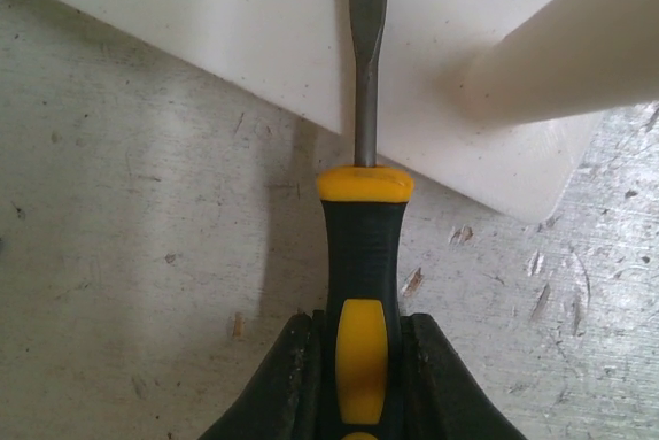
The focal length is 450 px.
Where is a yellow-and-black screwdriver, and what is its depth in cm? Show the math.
Location: (364, 195)
Edge pixels: (318, 178), (410, 178)
Span in the image = 410 - 318 = 92 px
Real span: about 1.7 cm
Depth = focal length * real span / span in the image = 450 * 1.7 / 92 = 8.3 cm
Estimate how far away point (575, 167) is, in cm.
8.4
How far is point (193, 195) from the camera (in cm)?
9.9
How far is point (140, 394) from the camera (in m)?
0.102
